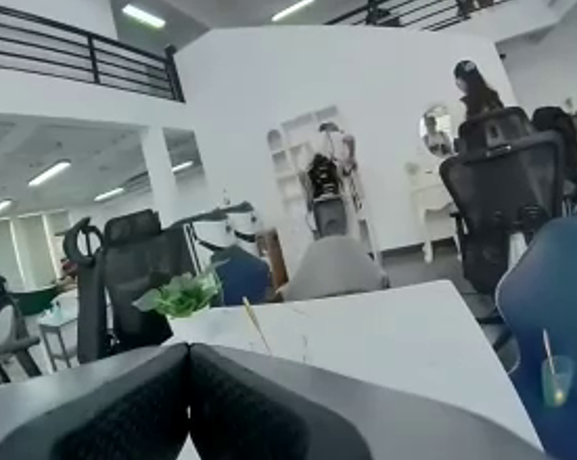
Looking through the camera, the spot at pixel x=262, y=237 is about 352 cm away.
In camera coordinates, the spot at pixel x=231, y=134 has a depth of 396 cm.
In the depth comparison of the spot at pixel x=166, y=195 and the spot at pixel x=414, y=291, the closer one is the spot at pixel x=414, y=291.
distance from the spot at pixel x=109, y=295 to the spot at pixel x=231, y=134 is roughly 290 cm
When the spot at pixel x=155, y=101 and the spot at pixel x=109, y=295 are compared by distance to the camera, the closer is the spot at pixel x=109, y=295.
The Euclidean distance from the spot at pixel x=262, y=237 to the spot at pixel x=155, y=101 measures 220 cm.
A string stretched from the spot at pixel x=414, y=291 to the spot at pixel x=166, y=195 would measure 332 cm.
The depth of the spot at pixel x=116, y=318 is 158 cm.
